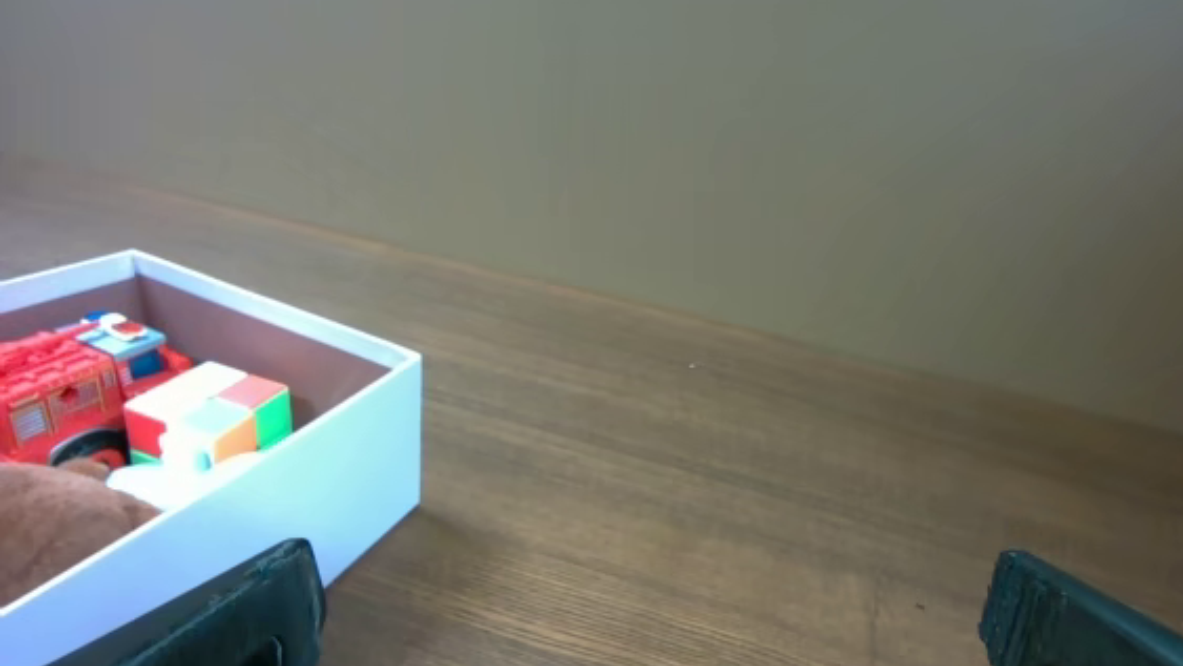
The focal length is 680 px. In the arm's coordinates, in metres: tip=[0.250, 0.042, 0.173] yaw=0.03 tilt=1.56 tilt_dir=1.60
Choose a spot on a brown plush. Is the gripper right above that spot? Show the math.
Brown plush: pixel (68, 515)
Where the gripper would land: below the image
Error right in the image ~ -0.181 m
Error up in the image ~ 0.104 m
Image right, in the arm's axes = (cos(yaw), sin(yaw)) = (cos(0.03), sin(0.03)) = (1.000, 0.030)
Image up, in the arm's axes = (-sin(yaw), cos(yaw)) = (-0.030, 1.000)
Move = error right * image right + error up * image up = -0.181 * (1.000, 0.030) + 0.104 * (-0.030, 1.000) = (-0.184, 0.099) m
Goal = tip + move = (0.250, 0.042) + (-0.184, 0.099) = (0.066, 0.141) m
Distance to move = sqrt((-0.184)**2 + 0.099**2) = 0.209 m
Lined up (within 0.02 m)? 0.209 >= 0.02, so no
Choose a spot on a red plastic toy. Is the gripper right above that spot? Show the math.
Red plastic toy: pixel (87, 366)
Where the gripper would land: below the image
Error right in the image ~ -0.244 m
Error up in the image ~ 0.196 m
Image right, in the arm's axes = (cos(yaw), sin(yaw)) = (cos(0.03), sin(0.03)) = (1.000, 0.030)
Image up, in the arm's axes = (-sin(yaw), cos(yaw)) = (-0.030, 1.000)
Move = error right * image right + error up * image up = -0.244 * (1.000, 0.030) + 0.196 * (-0.030, 1.000) = (-0.250, 0.189) m
Goal = tip + move = (0.250, 0.042) + (-0.250, 0.189) = (0.000, 0.231) m
Distance to move = sqrt((-0.250)**2 + 0.189**2) = 0.313 m
Lined up (within 0.02 m)? 0.313 >= 0.02, so no
